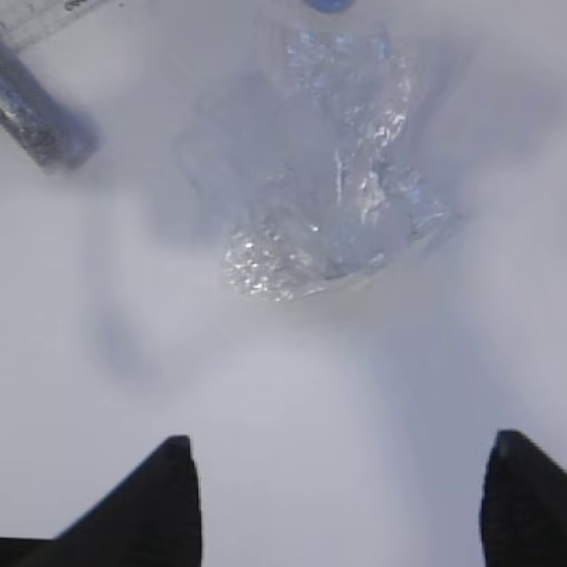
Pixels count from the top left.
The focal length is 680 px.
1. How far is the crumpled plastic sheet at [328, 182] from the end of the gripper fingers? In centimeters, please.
10.8
